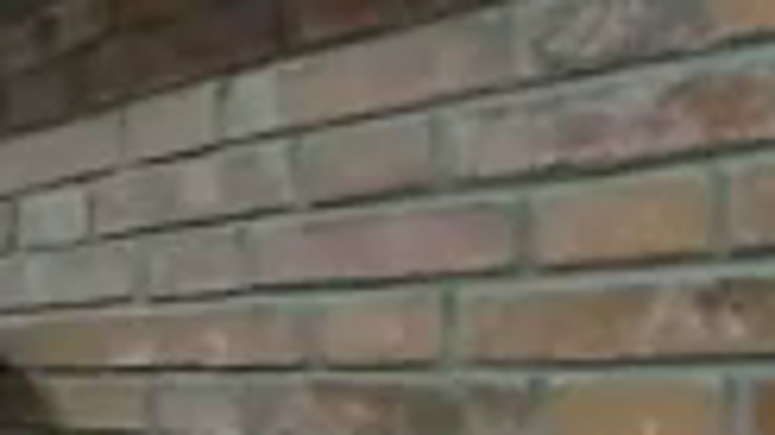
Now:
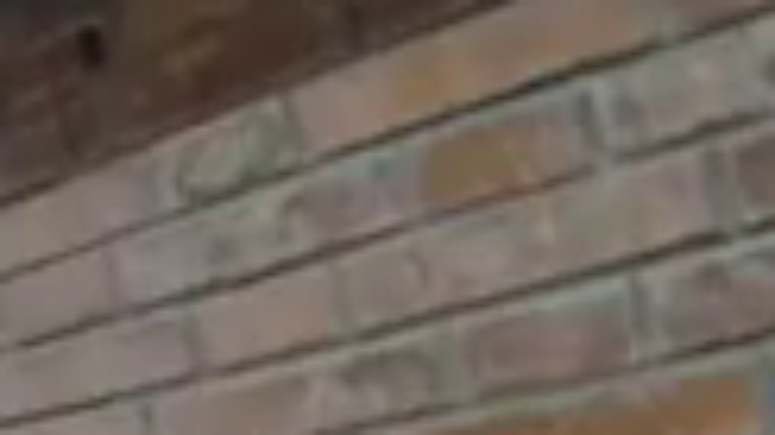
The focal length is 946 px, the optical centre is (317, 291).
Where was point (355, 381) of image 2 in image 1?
[713, 305]
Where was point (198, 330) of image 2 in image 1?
[532, 218]
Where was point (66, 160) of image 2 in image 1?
[404, 6]
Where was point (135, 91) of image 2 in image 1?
out of view
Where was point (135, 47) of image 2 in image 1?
out of view
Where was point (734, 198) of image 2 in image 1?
out of view
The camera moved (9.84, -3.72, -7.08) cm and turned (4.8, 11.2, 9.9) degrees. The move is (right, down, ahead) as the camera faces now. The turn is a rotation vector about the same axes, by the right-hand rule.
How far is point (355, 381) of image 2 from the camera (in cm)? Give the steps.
Match in image 1: (713, 305)
Lens distortion: too large to triangulate
Depth by eye ≈ 62.5 cm
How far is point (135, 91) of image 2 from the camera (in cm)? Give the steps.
Match in image 1: out of view, so can't triangulate
Depth by eye ≈ 67.7 cm
